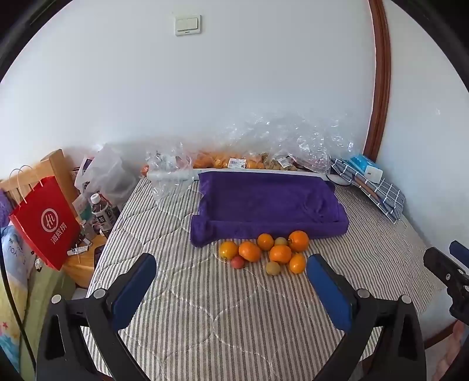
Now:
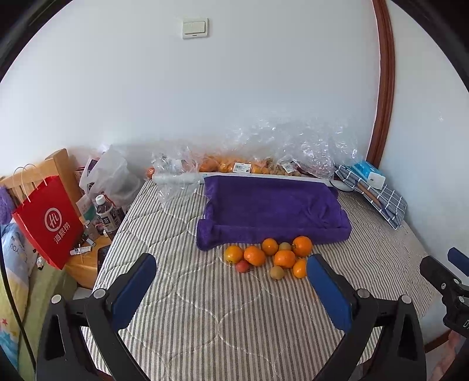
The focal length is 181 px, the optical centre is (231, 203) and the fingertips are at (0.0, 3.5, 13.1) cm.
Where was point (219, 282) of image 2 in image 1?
[214, 279]
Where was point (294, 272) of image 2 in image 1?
[290, 267]
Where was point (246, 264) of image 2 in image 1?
[241, 260]
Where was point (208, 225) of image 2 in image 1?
[202, 221]
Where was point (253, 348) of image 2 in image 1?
[249, 346]
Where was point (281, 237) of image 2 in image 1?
[277, 232]
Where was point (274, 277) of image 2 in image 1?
[270, 273]
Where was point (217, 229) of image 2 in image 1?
[212, 225]
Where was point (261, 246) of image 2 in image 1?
[256, 241]
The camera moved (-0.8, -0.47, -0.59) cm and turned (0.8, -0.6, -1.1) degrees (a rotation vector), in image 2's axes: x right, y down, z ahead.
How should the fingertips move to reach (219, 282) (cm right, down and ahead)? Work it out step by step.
In image 1: (214, 279)
Lens distortion: small
Without the rotation = (214, 279) rotated by (-0.8, 0.6, 1.1) degrees = (214, 282)
Parallax in x = 214 − 219 = -5 px, too small to triangulate
Depth ≈ 29.3 cm
Right of the camera ≈ -2.1 cm
Down from the camera ≈ 13.8 cm
Offset = (right, down, depth) − fingertips = (-2.1, 13.8, 29.3) − (0.0, 3.5, 13.1) = (-2.1, 10.3, 16.2) cm
Between the fingers? no
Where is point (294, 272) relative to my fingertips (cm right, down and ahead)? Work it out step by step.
In image 1: (290, 267)
Lens distortion: small
Without the rotation = (290, 267) rotated by (-0.8, 0.6, 1.1) degrees = (291, 271)
Parallax in x = 291 − 294 = -3 px, too small to triangulate
Depth ≈ 29.5 cm
Right of the camera ≈ 11.3 cm
Down from the camera ≈ 12.4 cm
Offset = (right, down, depth) − fingertips = (11.3, 12.4, 29.5) − (0.0, 3.5, 13.1) = (11.3, 8.9, 16.4) cm
Between the fingers? no
